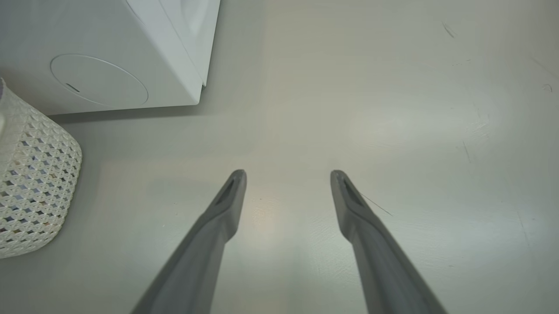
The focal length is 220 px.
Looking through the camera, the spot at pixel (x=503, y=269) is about 25 cm away.
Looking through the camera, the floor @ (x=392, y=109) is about 34 cm away.
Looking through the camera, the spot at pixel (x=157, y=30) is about 23 cm away.
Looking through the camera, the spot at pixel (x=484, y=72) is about 36 cm away.
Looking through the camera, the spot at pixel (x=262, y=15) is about 43 cm away.
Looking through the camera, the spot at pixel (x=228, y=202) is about 9 cm away.
